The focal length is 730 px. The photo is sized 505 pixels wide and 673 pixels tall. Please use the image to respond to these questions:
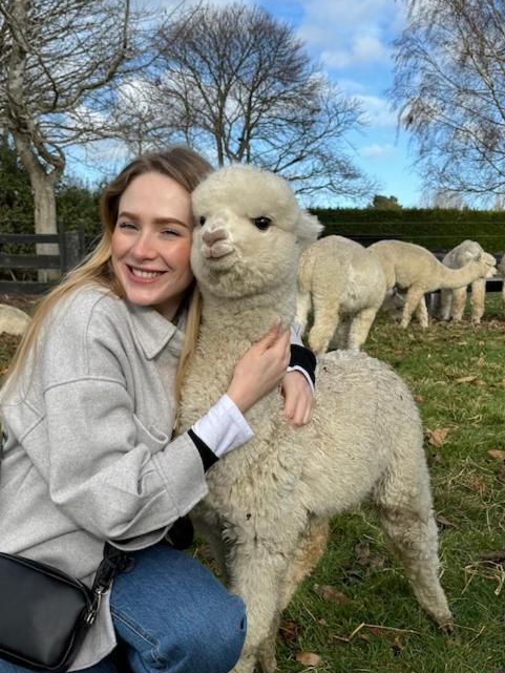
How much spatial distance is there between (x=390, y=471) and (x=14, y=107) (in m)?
12.9

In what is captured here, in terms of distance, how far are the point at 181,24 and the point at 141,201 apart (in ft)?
60.6

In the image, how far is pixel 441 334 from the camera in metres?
10.4

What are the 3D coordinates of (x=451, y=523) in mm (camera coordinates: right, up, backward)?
(1030, -972, -3819)

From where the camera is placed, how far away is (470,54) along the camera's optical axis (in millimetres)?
20623

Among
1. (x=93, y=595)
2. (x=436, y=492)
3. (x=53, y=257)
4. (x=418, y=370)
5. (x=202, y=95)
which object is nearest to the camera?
(x=93, y=595)

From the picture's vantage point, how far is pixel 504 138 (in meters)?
20.8

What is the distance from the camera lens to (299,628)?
2856 millimetres

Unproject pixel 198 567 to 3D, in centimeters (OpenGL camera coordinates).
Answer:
(-16, -68, -209)

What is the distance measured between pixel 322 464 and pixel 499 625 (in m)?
1.18

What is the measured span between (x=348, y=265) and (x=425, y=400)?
249 centimetres

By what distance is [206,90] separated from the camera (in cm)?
2532

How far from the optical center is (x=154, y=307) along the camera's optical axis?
219cm

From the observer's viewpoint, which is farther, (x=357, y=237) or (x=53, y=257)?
(x=357, y=237)

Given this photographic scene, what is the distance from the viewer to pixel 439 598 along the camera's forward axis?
2843 mm

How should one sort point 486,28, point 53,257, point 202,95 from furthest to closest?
point 202,95, point 486,28, point 53,257

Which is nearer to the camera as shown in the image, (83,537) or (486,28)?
(83,537)

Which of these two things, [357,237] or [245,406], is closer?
[245,406]

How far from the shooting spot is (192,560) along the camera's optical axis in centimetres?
212

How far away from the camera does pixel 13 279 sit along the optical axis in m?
15.9

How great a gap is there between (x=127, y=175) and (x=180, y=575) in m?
1.17

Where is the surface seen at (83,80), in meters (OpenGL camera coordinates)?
(-3.46, 5.22, -14.88)

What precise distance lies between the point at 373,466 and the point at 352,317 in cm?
636
